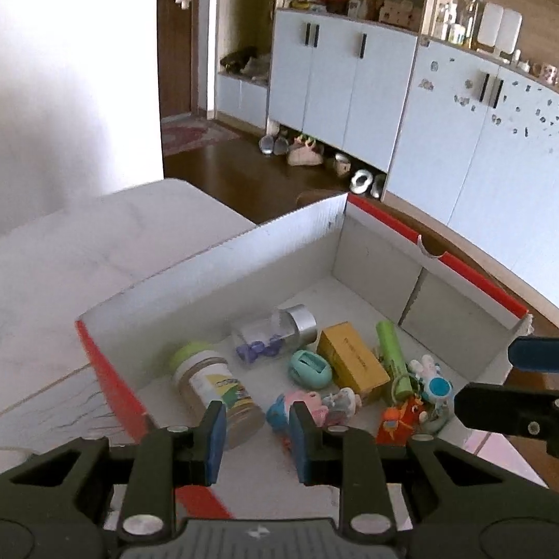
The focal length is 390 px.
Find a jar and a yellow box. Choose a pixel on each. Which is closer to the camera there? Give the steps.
Jar: at (202, 375), depth ≈ 28.3 cm
Yellow box: at (358, 369), depth ≈ 31.2 cm
Depths: 28.3 < 31.2
Closer: jar
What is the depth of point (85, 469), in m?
0.080
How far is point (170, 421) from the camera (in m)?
0.302
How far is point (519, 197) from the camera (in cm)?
137.8
